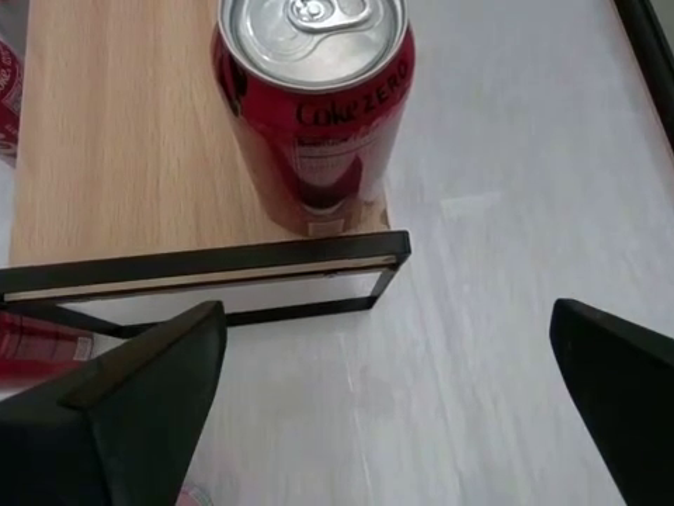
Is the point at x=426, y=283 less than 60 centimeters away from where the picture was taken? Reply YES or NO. YES
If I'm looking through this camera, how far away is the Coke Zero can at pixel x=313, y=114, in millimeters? 133 millimeters
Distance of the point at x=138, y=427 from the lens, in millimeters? 74 millimeters
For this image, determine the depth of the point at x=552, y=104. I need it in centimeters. 44 centimeters
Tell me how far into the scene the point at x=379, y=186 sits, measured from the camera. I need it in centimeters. 21 centimeters
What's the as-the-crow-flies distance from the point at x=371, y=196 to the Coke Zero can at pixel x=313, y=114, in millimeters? 83 millimeters
